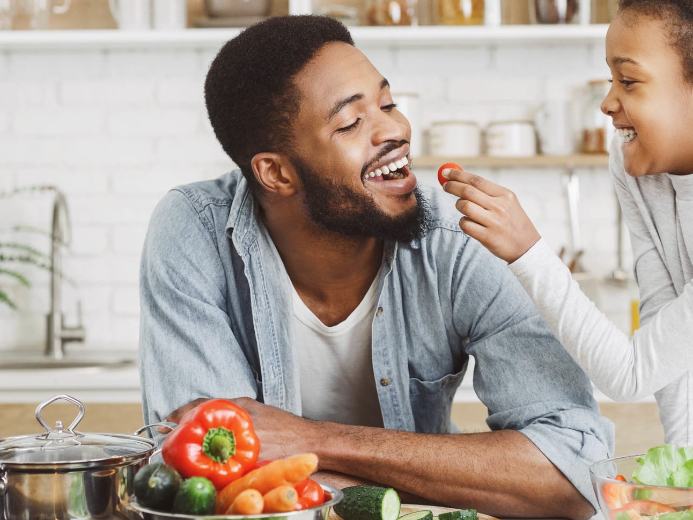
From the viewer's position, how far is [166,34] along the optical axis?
9.40ft

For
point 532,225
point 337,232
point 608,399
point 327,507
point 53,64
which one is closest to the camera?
point 327,507

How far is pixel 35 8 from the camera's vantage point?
3.01 metres

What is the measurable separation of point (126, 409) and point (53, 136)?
111cm

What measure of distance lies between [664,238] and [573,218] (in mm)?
1597

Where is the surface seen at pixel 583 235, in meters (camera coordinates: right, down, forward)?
(0.81, -0.08, 3.19)

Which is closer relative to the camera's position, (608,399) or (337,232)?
(337,232)

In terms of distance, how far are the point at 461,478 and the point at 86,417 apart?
1.52m

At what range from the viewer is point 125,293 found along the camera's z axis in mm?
3270

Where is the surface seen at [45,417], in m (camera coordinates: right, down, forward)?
(-0.85, 0.45, 2.70)

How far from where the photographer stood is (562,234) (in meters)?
3.18

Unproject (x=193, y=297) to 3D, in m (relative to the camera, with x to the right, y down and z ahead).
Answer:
(-0.26, 0.06, 1.63)

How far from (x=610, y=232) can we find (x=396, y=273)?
171 centimetres

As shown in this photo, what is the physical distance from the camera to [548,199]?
3188 millimetres

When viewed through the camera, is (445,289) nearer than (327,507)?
No

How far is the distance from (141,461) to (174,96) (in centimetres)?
234

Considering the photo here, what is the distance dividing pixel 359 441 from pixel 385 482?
0.07 m

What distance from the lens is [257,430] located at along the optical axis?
1.44 meters

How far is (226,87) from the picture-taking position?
5.70 feet

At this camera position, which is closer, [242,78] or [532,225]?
[532,225]

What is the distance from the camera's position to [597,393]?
8.29 feet

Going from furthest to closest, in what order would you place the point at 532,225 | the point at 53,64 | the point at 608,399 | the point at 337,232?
the point at 53,64 → the point at 608,399 → the point at 337,232 → the point at 532,225

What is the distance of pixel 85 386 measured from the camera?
2618mm
